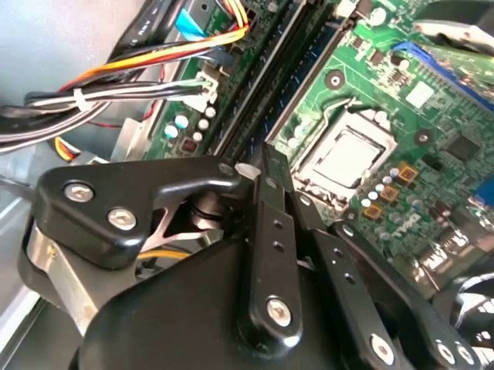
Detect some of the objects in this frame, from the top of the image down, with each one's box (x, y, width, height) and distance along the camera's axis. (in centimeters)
green motherboard: [146, 0, 348, 297]; 19.9 cm
multicolored power cable: [61, 0, 188, 90]; 12.6 cm
blue cable: [393, 42, 101, 69]; 16.2 cm
multicolored power cable: [54, 137, 22, 25]; 17.3 cm

